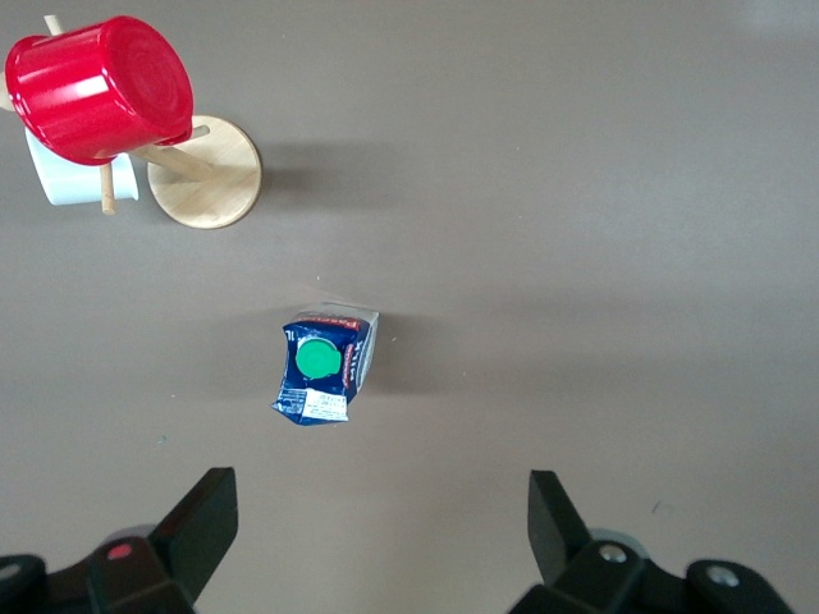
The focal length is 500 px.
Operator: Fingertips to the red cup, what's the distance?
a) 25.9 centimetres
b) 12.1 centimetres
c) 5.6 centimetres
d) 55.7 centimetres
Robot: a)
